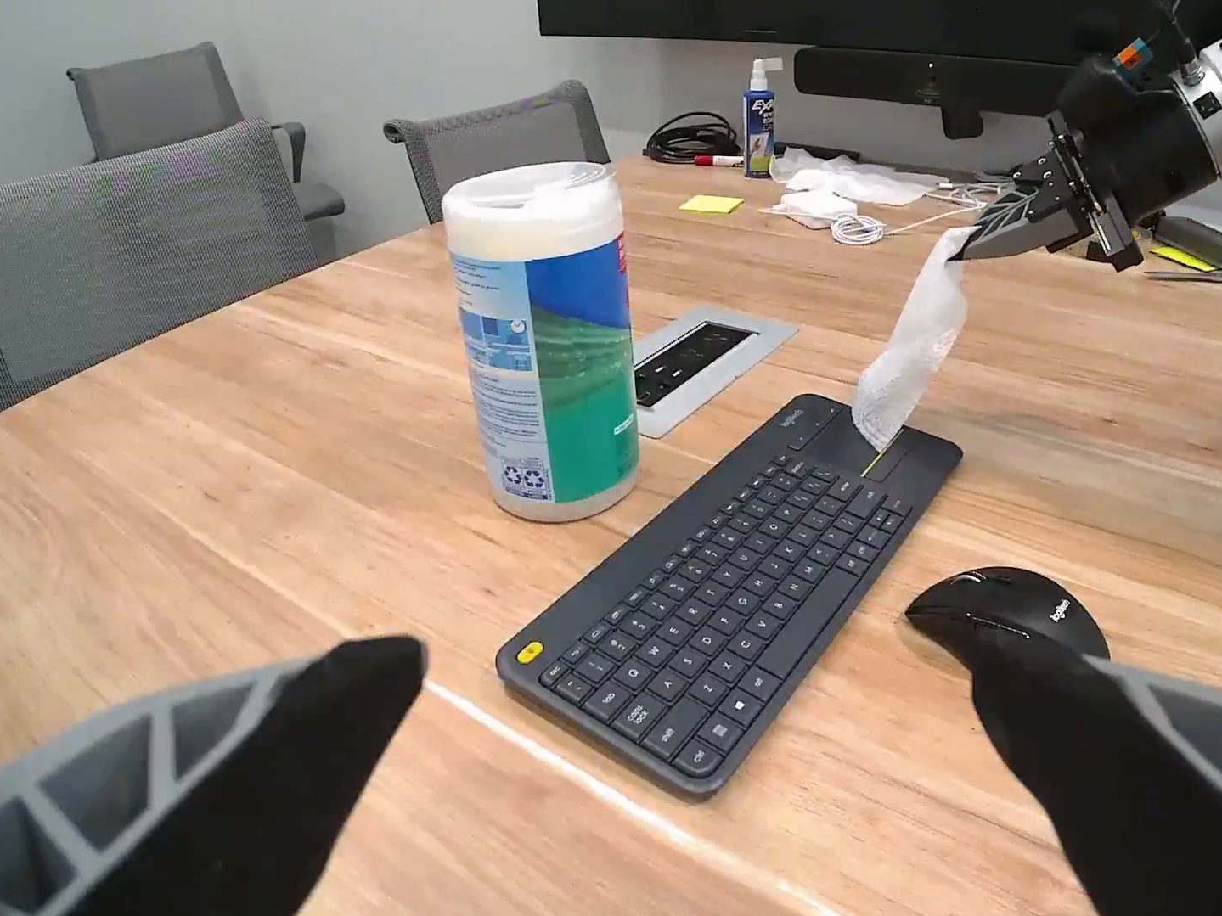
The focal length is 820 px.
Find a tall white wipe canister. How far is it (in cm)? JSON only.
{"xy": [533, 233], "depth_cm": 45.1}
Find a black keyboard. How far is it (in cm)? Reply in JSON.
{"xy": [684, 642], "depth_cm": 43.1}
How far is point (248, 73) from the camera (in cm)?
236.1
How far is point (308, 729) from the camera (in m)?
0.082
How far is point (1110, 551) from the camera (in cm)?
51.5
